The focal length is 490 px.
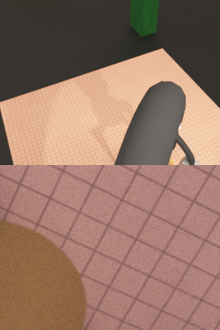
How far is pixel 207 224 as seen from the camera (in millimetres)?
216

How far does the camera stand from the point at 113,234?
22.2 cm

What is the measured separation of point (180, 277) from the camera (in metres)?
0.229

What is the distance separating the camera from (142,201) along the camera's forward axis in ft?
0.702

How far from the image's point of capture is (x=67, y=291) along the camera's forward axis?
0.212 metres

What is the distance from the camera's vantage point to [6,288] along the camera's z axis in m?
0.181
